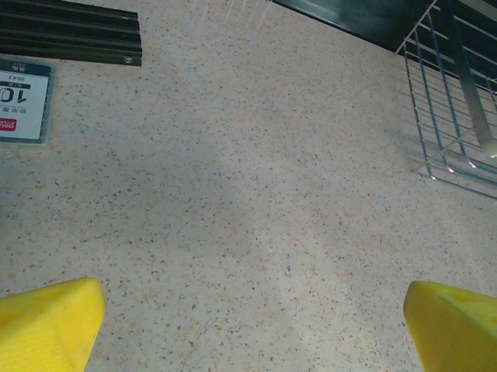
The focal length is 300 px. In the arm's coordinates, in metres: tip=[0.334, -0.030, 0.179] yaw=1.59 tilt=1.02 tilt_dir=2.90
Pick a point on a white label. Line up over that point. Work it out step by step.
White label: at (23, 92)
Where the gripper would land: (170, 325)
Error right in the picture ~ -0.150 m
Error up in the picture ~ 0.174 m
Picture right, in the arm's axes = (cos(yaw), sin(yaw)) = (cos(1.59), sin(1.59)) = (-0.019, 1.000)
Picture up, in the arm's axes = (-sin(yaw), cos(yaw)) = (-1.000, -0.019)
Move = error right * picture right + error up * picture up = -0.150 * (-0.019, 1.000) + 0.174 * (-1.000, -0.019) = (-0.171, -0.153) m
Goal = tip + move = (0.334, -0.030) + (-0.171, -0.153) = (0.163, -0.183) m
Distance to move = sqrt((-0.171)**2 + (-0.153)**2) = 0.229 m
Lined up already (within 0.02 m)? 0.229 >= 0.02, so no
